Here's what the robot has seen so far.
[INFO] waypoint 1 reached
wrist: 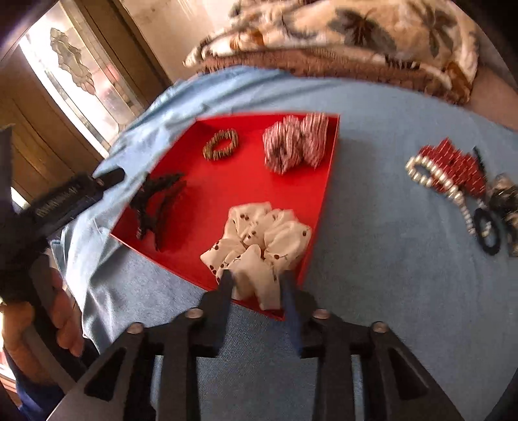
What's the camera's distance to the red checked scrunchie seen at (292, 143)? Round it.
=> around 8 inches
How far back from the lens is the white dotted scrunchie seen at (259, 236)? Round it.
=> around 6 inches
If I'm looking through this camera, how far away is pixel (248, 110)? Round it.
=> around 13 inches
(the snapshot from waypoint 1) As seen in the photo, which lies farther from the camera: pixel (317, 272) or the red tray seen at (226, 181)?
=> the red tray seen at (226, 181)
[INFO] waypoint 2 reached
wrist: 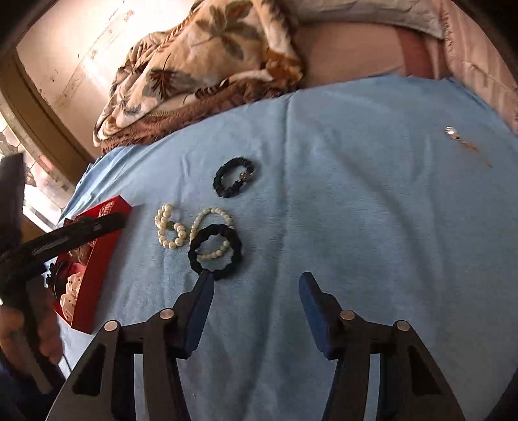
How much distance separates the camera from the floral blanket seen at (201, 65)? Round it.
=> around 12 inches
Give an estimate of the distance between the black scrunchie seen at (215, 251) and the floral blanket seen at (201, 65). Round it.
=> around 15 inches
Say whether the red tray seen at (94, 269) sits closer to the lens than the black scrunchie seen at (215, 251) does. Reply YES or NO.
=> NO
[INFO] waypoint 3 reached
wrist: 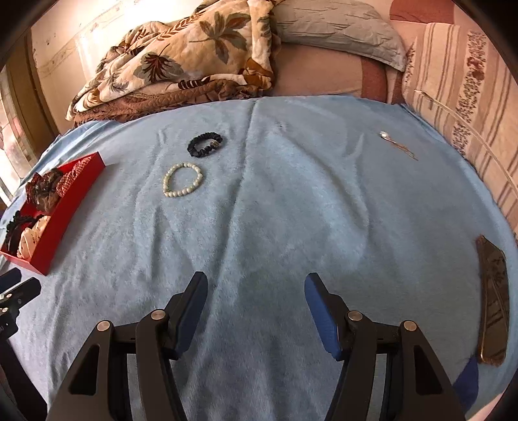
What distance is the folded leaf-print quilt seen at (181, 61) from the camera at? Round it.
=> around 13 inches
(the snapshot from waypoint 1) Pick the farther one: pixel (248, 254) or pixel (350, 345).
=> pixel (248, 254)
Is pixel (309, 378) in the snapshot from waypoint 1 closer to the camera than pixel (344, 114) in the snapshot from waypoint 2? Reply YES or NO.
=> YES
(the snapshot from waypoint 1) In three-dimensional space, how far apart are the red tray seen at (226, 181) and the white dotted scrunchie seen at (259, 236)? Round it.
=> around 4 inches
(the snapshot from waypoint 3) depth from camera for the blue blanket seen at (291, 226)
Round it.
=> around 7 inches
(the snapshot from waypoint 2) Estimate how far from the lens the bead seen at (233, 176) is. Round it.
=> around 9 inches
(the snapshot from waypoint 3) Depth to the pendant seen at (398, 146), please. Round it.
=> around 10 inches
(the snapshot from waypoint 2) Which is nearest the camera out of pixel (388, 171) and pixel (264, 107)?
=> pixel (388, 171)
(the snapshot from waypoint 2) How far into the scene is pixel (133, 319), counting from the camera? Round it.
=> around 7 inches
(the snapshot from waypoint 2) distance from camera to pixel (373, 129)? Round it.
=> around 8 inches
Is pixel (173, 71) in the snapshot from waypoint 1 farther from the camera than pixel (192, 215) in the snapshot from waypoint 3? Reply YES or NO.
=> YES
